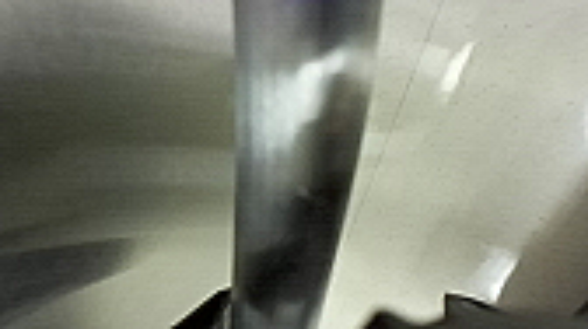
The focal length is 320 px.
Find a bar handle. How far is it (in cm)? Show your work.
Pixel: (302, 176)
Edges: (237, 163), (356, 165)
Size in pixels = sqrt((356 - 237)^2 + (165 - 163)^2) = 119 px
Physical size ≈ 3.4 cm
Depth = focal length * physical size / size in pixels = 320 * 3.4 / 119 = 9.1 cm
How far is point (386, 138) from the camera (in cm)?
76.3
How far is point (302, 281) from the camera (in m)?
0.099
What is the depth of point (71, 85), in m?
0.166
